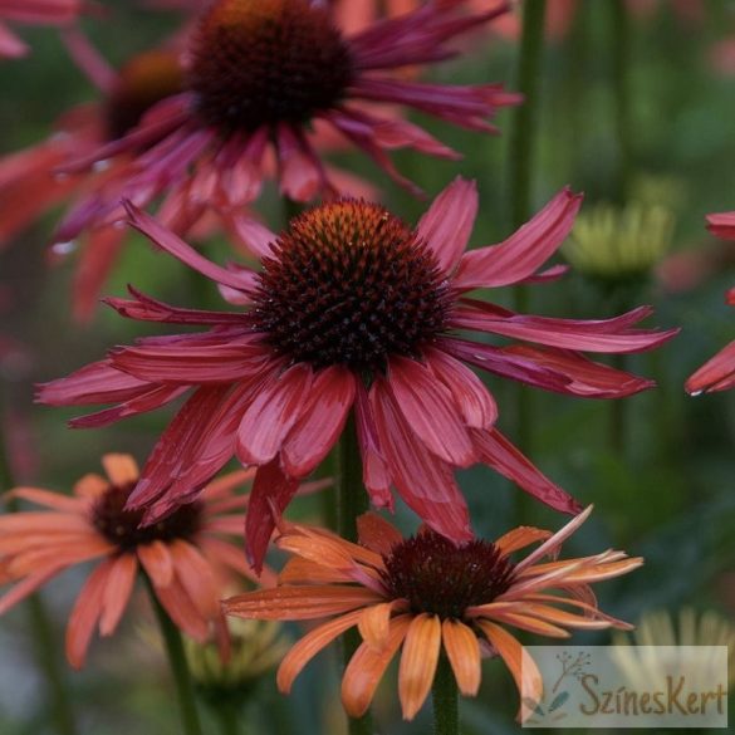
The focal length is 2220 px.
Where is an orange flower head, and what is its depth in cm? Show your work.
Location: (429, 602)
Opposite edges: (225, 609), (640, 564)
Apparent size = √((640 − 225)² + (609 − 564)²) = 417 px
Real size ≈ 6.3 cm
Distance from the camera = focal length × real size / apparent size = 2220 × 6.3 / 417 = 33.5 cm
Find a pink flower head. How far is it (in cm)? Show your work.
Location: (356, 361)
Opposite edges: (44, 401), (672, 331)
Apparent size = √((672 − 44)² + (401 − 331)²) = 632 px
Real size ≈ 10.4 cm
Distance from the camera = focal length × real size / apparent size = 2220 × 10.4 / 632 = 36.5 cm
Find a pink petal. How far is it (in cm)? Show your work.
Location: (569, 329)
Opposite edges: (451, 322), (675, 334)
Apparent size = √((675 − 451)² + (334 − 322)²) = 224 px
Real size ≈ 3.7 cm
Distance from the camera = focal length × real size / apparent size = 2220 × 3.7 / 224 = 36.7 cm
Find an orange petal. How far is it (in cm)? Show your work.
Location: (300, 602)
Opposite edges: (225, 607), (381, 597)
Apparent size = √((381 − 225)² + (607 − 597)²) = 156 px
Real size ≈ 2.4 cm
Distance from the camera = focal length × real size / apparent size = 2220 × 2.4 / 156 = 34.2 cm
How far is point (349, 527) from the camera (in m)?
0.36
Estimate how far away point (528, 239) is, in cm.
38.4
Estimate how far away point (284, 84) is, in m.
0.47
